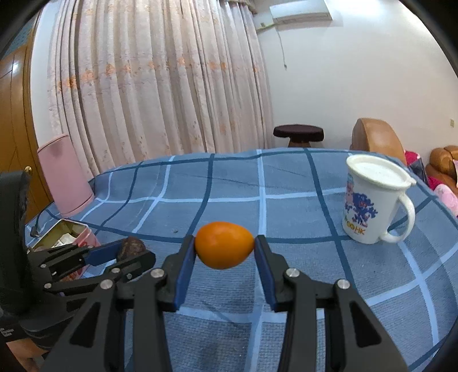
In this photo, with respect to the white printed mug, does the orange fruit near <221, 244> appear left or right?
left
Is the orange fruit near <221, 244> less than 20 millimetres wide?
no
